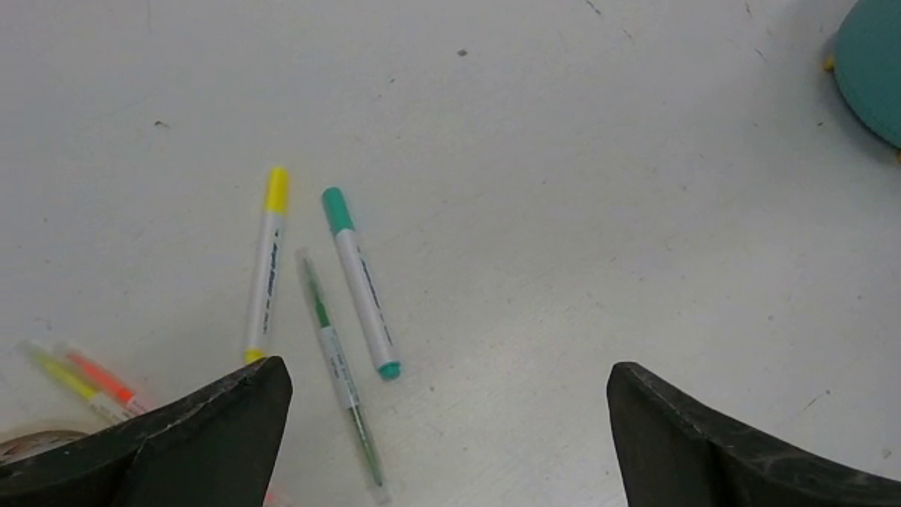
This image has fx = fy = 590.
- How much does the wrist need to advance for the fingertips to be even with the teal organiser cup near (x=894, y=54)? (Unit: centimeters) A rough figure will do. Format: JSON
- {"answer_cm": 28}
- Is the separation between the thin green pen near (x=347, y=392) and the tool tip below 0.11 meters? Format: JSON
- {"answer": false}
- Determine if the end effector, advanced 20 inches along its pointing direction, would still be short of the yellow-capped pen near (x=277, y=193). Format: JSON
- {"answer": false}
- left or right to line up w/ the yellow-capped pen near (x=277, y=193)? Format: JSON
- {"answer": "left"}
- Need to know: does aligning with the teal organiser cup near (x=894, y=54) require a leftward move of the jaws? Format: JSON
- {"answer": false}
